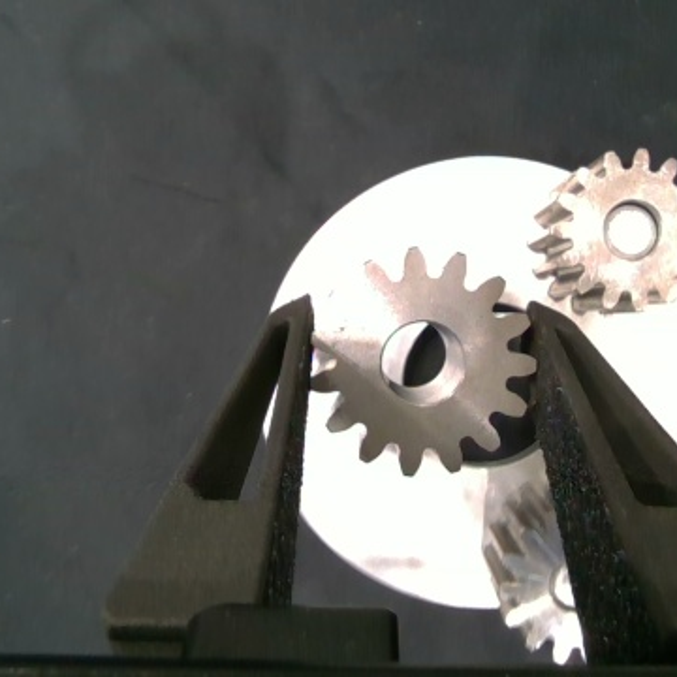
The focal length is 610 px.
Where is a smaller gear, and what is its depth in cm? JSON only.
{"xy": [523, 546], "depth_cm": 16.4}
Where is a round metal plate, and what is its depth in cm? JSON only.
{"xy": [393, 519], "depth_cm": 18.3}
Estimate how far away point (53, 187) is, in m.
0.192
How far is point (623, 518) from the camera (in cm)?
7.6
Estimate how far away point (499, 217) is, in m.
0.184
